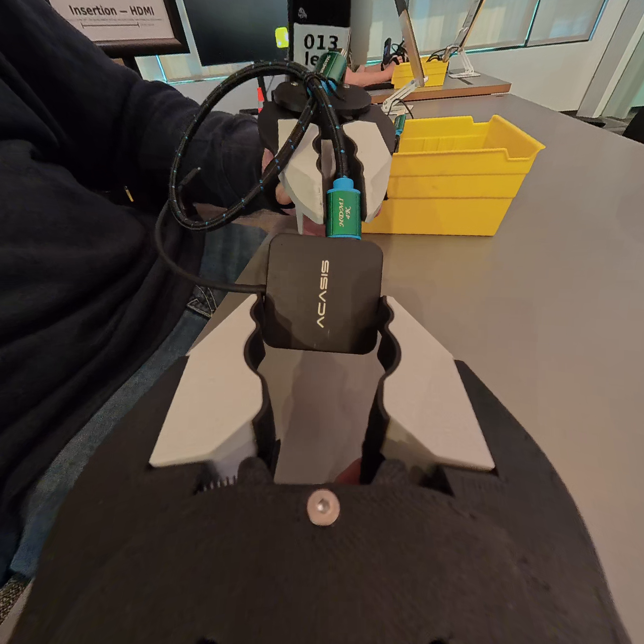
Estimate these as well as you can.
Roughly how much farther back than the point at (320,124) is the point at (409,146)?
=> 26.8 centimeters
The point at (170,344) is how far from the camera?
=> 28.4 centimeters
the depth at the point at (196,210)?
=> 41.9 centimeters
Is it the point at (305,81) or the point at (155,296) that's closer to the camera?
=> the point at (305,81)
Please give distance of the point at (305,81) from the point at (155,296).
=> 23.4 centimeters
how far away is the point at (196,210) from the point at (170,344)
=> 24.1 centimeters
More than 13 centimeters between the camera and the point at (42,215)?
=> yep
